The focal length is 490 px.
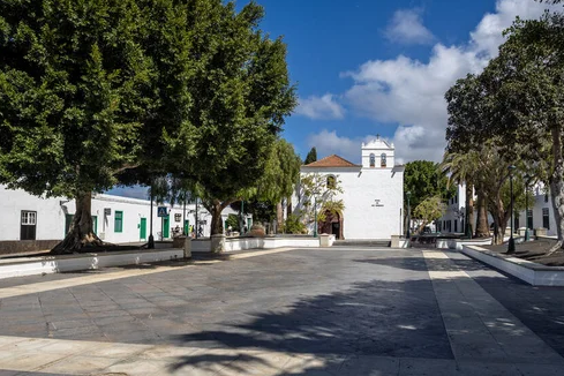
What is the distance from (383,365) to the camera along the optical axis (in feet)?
17.8

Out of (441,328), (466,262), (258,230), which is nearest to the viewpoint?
(441,328)

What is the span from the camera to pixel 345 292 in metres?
11.3

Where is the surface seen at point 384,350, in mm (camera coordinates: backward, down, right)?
(-6116, 2049, 1299)

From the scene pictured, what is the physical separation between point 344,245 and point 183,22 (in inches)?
1036

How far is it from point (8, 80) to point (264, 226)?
42694 millimetres

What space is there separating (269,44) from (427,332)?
1377 centimetres

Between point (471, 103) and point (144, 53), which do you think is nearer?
point (144, 53)

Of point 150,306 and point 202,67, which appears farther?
point 202,67

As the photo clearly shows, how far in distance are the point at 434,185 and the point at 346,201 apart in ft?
75.5

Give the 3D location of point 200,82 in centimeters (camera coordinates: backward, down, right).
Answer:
(-1561, -334, -259)

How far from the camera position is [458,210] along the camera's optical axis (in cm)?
6754

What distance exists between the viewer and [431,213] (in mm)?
61448

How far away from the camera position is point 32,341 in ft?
21.6

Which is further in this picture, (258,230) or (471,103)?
(258,230)

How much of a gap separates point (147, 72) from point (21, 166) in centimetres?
412

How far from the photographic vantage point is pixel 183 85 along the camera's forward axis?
47.8ft

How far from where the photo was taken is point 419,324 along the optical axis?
7.67 meters

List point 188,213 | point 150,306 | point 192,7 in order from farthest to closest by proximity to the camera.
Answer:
point 188,213 → point 192,7 → point 150,306

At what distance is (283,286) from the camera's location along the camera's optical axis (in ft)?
40.6

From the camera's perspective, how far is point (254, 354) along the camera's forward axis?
5.91 metres

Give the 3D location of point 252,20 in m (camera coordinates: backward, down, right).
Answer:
(-18.91, -6.46, -1.15)

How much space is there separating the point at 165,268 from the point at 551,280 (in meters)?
12.4
